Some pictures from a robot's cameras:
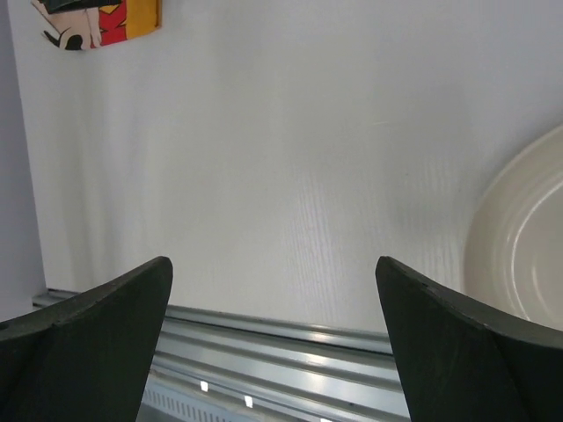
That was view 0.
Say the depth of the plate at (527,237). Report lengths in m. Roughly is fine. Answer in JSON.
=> {"result_m": 0.22}
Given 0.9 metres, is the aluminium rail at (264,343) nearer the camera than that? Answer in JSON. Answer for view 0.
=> {"result": true}
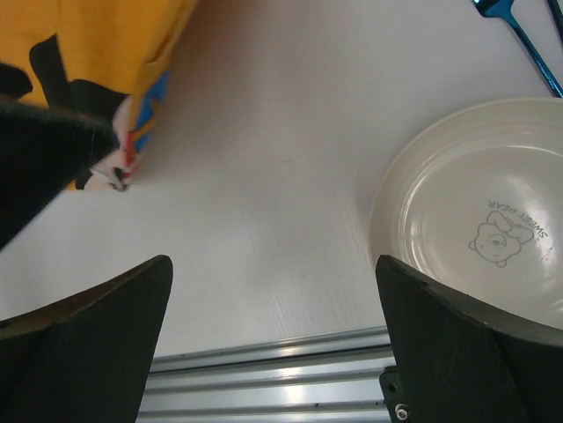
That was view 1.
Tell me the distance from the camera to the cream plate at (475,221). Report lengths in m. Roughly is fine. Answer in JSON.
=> {"result_m": 0.27}
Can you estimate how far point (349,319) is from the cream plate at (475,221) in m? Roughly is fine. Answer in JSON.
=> {"result_m": 0.14}
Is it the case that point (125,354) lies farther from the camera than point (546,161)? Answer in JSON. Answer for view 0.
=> {"result": false}
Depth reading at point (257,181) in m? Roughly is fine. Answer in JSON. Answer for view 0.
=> {"result_m": 0.35}
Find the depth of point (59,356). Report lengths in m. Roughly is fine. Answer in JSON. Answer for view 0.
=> {"result_m": 0.07}
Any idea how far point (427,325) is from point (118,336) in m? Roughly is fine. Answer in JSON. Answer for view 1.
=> {"result_m": 0.09}
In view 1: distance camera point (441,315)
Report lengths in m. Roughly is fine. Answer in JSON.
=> {"result_m": 0.09}
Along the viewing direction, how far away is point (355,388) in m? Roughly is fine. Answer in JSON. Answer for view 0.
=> {"result_m": 0.31}
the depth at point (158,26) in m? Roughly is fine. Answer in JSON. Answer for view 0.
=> {"result_m": 0.41}
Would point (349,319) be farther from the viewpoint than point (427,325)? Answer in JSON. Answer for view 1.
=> {"result": true}
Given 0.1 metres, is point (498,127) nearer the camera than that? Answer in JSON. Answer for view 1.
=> {"result": false}
